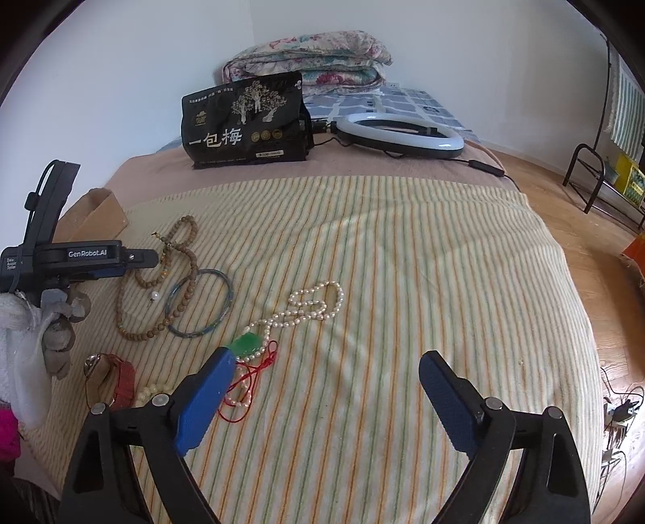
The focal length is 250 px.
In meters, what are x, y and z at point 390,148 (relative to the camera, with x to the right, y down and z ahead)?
(0.101, -0.206, 0.338)

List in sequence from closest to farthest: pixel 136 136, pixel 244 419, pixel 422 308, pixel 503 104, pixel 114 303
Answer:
pixel 244 419
pixel 422 308
pixel 114 303
pixel 136 136
pixel 503 104

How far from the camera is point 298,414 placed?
13.9 cm

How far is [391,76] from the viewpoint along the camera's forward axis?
1037mm

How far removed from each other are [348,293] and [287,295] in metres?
0.048

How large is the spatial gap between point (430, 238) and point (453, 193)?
10.3cm

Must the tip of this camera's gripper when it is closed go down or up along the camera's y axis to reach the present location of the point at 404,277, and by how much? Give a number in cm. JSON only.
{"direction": "up", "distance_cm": 3.9}

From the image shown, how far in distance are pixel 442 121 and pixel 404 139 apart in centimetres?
44.9

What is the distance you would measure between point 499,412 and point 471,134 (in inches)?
27.24

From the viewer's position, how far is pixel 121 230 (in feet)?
0.954

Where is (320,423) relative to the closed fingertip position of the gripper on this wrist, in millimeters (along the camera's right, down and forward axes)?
(-4, 51, 6)

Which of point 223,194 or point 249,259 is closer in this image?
point 249,259

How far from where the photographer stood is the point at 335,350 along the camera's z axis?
16.4cm

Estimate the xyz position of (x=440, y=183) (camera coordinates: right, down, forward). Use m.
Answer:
(0.152, -0.129, 0.287)

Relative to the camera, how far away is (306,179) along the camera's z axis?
0.303 metres

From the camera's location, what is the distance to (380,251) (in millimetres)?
217

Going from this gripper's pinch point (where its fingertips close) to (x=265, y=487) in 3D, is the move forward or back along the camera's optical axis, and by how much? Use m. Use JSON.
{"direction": "back", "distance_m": 0.021}

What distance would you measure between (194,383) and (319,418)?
8.9 centimetres

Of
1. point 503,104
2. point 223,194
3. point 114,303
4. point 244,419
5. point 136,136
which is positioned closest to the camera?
point 244,419

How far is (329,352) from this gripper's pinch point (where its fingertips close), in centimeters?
3.7

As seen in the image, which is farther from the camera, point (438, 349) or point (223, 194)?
point (223, 194)

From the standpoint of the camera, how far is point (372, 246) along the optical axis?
0.726 feet

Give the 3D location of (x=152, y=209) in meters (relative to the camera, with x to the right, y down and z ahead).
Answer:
(-0.272, -0.112, 0.312)

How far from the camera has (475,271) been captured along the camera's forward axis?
0.642ft

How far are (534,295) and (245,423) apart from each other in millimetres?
264

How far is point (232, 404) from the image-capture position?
142 millimetres
